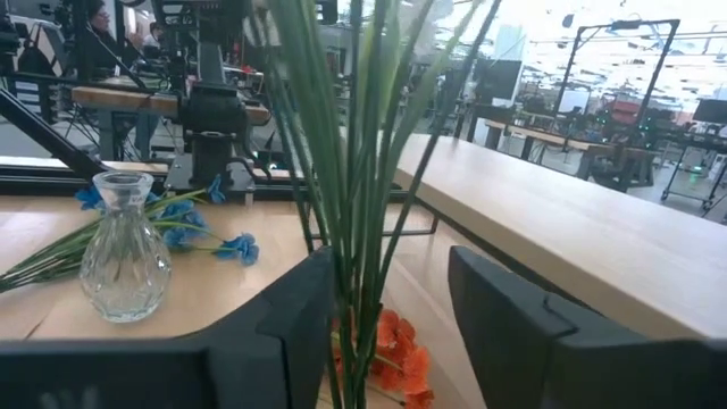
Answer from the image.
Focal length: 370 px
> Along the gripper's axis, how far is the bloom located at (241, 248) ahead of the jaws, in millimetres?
about 266 millimetres
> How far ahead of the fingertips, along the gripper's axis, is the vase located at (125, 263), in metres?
about 0.144 metres
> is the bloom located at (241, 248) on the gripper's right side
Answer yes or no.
no
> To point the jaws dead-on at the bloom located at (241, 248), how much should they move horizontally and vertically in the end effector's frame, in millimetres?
144 millimetres to the left, 135 millimetres down
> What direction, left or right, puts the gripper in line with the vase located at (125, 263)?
left
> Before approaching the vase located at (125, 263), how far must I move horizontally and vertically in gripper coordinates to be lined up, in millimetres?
188 millimetres to the left, 84 millimetres down
